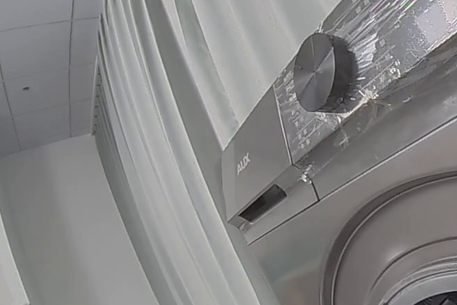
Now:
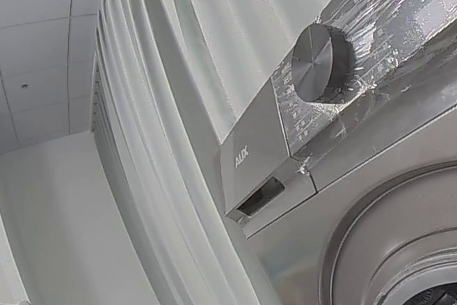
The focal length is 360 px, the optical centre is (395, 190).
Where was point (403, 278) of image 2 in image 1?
[404, 286]
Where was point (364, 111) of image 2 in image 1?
[366, 120]
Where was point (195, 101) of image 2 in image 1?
[196, 105]
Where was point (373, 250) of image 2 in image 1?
[374, 257]
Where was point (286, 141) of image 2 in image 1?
[289, 149]
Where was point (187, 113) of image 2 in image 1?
[189, 117]
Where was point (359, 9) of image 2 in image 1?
[361, 19]
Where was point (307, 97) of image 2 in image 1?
[309, 107]
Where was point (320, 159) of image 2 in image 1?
[322, 167]
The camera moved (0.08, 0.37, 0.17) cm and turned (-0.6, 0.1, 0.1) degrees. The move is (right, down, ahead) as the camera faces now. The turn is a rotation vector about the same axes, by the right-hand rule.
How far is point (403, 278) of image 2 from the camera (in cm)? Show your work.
Match in image 1: (404, 286)
Lens distortion: small
With the camera's turn undone = (404, 286) rotated by (0.6, -0.1, -0.1) degrees = (404, 282)
Shift in y = 282 − 278 = 4 px, too small to triangulate
Estimated depth ≈ 30.1 cm
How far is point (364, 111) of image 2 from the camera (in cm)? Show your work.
Match in image 1: (366, 120)
Lens distortion: small
With the camera's turn undone = (366, 120) rotated by (0.6, -0.1, -0.1) degrees = (365, 116)
Shift in y = 116 − 111 = 5 px, too small to triangulate
Estimated depth ≈ 25.5 cm
